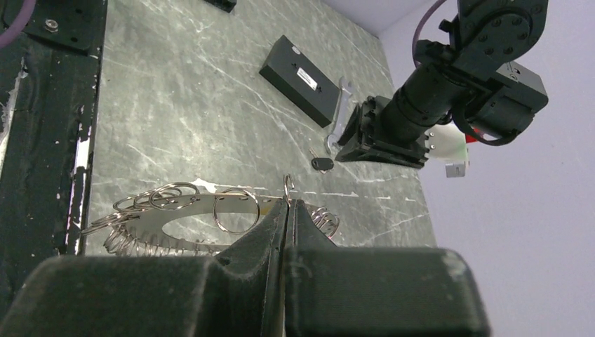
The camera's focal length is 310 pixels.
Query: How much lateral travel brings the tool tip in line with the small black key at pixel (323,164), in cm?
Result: 4.0 centimetres to the right
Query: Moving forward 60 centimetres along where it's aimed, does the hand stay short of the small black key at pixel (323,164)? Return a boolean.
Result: false
